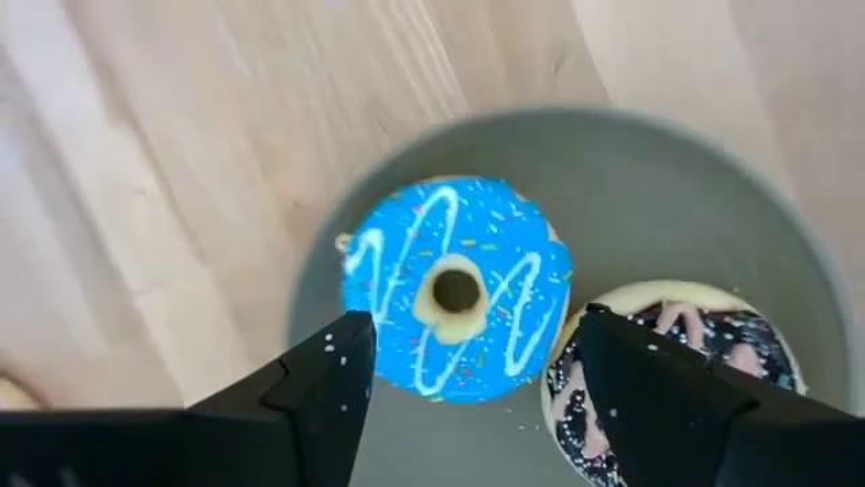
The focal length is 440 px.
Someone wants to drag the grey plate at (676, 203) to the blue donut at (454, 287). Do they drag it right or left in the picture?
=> Left
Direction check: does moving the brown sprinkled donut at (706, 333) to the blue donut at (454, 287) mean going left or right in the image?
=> Left
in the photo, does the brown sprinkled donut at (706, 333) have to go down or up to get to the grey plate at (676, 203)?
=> Up
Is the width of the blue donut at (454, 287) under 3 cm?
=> No
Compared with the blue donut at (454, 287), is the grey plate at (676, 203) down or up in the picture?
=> Up
